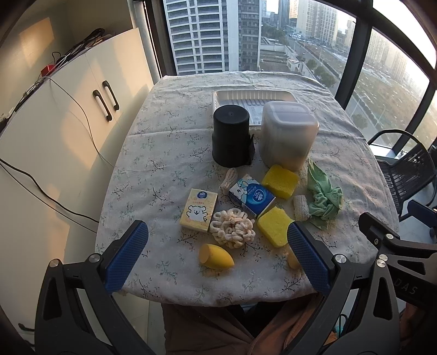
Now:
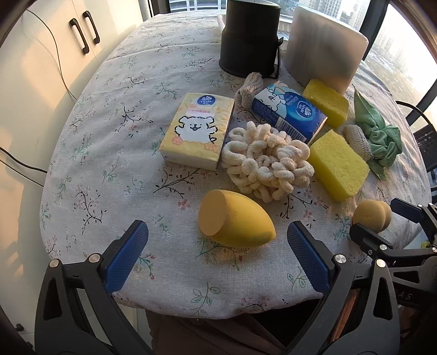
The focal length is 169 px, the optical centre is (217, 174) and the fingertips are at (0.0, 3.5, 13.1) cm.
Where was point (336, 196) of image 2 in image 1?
[274, 245]
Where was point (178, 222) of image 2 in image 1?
[189, 257]
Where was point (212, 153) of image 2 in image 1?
[204, 226]
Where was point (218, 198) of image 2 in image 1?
[206, 247]
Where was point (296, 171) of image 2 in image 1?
[244, 235]
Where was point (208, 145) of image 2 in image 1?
[202, 222]
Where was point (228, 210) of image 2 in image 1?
[210, 253]
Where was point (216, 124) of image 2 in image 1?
[207, 211]
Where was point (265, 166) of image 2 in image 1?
[228, 233]
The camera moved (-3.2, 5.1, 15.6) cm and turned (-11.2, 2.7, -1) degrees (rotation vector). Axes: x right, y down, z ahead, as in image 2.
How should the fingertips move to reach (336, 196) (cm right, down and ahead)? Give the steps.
In image 1: (274, 245)
Lens distortion: too large to triangulate
Depth by eye ≈ 13.4 cm
Right of the camera ≈ 11.6 cm
Down from the camera ≈ 2.1 cm
From the fingertips = (right, down, depth) − fingertips = (11.6, 2.1, 13.4) − (0.0, 3.5, 13.1) = (11.6, -1.4, 0.3) cm
Between the fingers? no
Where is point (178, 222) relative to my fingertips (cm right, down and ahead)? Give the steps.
In image 1: (189, 257)
Lens distortion: too large to triangulate
Depth by eye ≈ 13.8 cm
Right of the camera ≈ -3.3 cm
Down from the camera ≈ 4.1 cm
From the fingertips = (right, down, depth) − fingertips = (-3.3, 4.1, 13.8) − (0.0, 3.5, 13.1) = (-3.3, 0.6, 0.7) cm
Between the fingers? maybe
